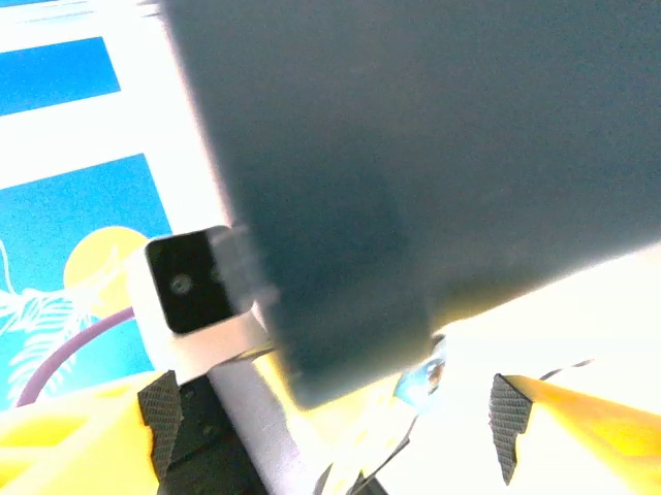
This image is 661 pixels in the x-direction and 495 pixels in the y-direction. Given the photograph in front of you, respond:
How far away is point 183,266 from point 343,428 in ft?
0.322

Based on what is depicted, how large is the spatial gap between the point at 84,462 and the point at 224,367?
0.239 feet

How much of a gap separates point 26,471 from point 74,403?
0.017 meters

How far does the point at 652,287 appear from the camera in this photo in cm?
9.2

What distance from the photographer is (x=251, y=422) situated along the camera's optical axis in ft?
0.420

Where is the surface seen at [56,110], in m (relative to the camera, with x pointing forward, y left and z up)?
(0.669, 0.454, 0.228)

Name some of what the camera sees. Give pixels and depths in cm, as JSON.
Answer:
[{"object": "padlock", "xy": [425, 380], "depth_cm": 11.3}]

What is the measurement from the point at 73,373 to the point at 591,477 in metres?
0.784

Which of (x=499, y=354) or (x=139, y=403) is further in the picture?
(x=499, y=354)

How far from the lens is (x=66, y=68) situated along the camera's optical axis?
0.675 meters

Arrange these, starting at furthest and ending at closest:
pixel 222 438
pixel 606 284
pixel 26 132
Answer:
1. pixel 26 132
2. pixel 222 438
3. pixel 606 284

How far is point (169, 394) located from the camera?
0.090 metres

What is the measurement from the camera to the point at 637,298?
9.7 centimetres

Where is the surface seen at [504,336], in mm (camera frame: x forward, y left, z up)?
(150, -65, -33)

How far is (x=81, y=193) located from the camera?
2.222ft

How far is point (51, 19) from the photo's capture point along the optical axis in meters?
0.664

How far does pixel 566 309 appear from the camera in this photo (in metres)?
0.118

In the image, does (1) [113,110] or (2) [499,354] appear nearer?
(2) [499,354]
